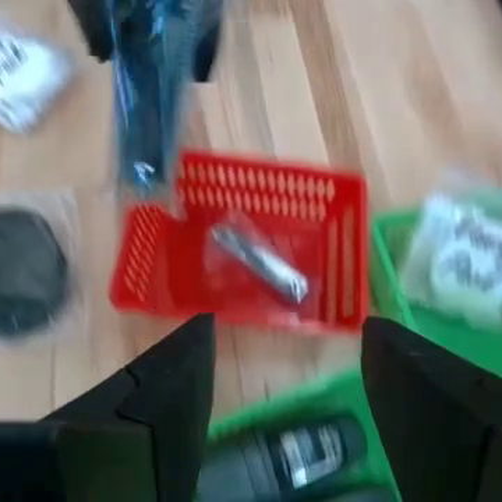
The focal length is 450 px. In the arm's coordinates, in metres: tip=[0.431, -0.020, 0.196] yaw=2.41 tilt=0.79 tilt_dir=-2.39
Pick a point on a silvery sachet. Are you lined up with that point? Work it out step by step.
Silvery sachet: pixel (253, 265)
Going straight down, the gripper lands at: (234, 411)
Error right in the picture ≈ 0.012 m
Error up in the picture ≈ 0.098 m
Picture right, in the arm's axes = (cos(yaw), sin(yaw)) = (cos(2.41), sin(2.41)) = (-0.744, 0.668)
Picture up, in the arm's axes = (-sin(yaw), cos(yaw)) = (-0.668, -0.744)
Move = error right × picture right + error up × picture up = 0.012 × (-0.744, 0.668) + 0.098 × (-0.668, -0.744) = (-0.074, -0.065) m
Target = tip + move = (0.431, -0.020) + (-0.074, -0.065) = (0.357, -0.085) m
Distance to move = √((-0.074)² + (-0.065)²) = 0.098 m
Lined up (within 0.02 m)? 0.098 ≥ 0.02, so no
